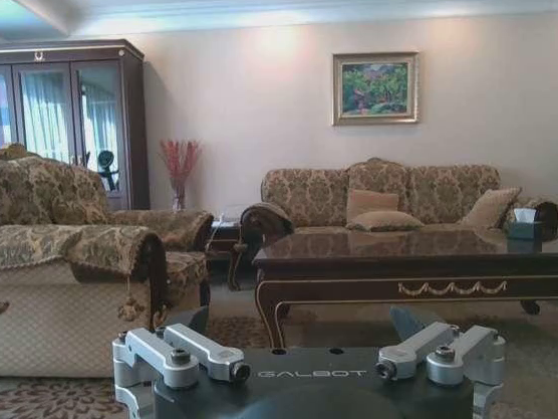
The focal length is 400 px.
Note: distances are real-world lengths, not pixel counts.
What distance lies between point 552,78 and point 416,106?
4.124 ft

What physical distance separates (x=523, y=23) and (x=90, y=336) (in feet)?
14.03

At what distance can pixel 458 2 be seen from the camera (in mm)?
3672

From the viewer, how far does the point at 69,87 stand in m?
3.47

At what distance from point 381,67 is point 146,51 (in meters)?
2.26

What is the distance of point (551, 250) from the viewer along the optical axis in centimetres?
166.4

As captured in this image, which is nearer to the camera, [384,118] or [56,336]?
[56,336]

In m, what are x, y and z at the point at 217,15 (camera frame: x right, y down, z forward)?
(-0.586, -1.836, 3.792)

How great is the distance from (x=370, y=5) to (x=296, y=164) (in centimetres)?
161.6

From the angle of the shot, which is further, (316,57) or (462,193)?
(316,57)

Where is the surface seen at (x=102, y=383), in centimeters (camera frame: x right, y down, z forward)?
(-75.6, 74.5, 165.7)

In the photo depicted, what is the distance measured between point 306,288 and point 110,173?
8.303 feet

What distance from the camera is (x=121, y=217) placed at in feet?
8.04

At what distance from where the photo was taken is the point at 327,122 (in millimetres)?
3801

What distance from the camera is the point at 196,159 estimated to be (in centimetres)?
384.8

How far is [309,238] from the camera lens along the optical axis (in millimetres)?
2273

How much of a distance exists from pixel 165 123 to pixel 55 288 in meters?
2.54

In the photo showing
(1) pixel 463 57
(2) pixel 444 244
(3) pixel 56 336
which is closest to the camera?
(3) pixel 56 336

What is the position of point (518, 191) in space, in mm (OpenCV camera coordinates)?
(1796, -135, 2956)

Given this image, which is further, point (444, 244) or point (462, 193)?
point (462, 193)

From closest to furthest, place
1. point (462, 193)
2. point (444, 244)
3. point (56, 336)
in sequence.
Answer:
point (56, 336), point (444, 244), point (462, 193)

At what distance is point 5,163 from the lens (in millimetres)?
1719

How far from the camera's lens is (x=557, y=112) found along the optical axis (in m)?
3.67
